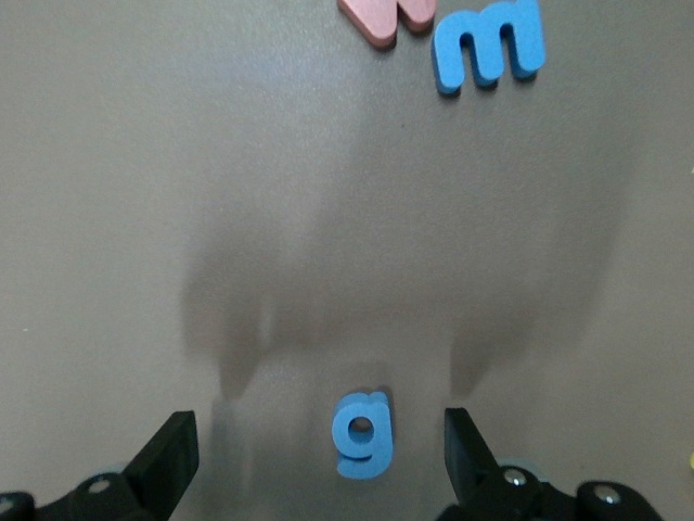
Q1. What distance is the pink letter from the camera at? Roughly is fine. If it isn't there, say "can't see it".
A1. 14 cm

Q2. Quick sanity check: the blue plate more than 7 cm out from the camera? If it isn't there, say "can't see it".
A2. can't see it

